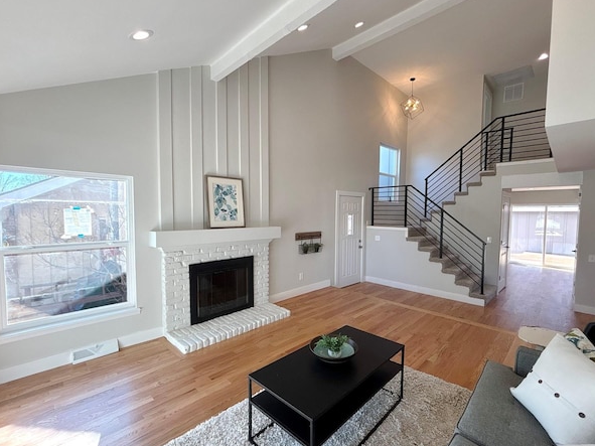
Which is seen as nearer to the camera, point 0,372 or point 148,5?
point 148,5

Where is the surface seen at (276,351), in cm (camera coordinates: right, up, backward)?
(-24, -146, -311)

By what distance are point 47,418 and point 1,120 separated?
252 cm

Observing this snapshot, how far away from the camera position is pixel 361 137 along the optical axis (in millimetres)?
6229

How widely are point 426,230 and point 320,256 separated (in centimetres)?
259

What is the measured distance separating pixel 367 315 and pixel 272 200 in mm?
2381

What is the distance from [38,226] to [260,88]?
3.33 metres

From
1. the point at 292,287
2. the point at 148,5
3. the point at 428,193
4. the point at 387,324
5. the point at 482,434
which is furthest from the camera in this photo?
the point at 428,193

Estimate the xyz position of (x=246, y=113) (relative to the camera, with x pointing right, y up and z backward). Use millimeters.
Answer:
(-770, 1652, -4219)

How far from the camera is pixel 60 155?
109 inches

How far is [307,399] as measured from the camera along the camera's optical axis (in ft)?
5.39

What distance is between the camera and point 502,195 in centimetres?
518

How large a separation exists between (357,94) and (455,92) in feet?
8.86

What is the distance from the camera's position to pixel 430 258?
5.28 m

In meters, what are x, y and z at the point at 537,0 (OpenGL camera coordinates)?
(3.47, 3.21, -4.02)

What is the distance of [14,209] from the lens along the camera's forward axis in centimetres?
262

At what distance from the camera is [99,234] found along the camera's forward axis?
3.09 metres

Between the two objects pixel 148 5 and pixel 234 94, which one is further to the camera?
pixel 234 94

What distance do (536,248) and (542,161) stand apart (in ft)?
22.1

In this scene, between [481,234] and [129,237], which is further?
[481,234]

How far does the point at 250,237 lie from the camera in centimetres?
412

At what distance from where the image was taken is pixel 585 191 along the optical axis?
14.4 feet

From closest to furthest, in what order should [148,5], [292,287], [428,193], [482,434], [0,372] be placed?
1. [482,434]
2. [148,5]
3. [0,372]
4. [292,287]
5. [428,193]
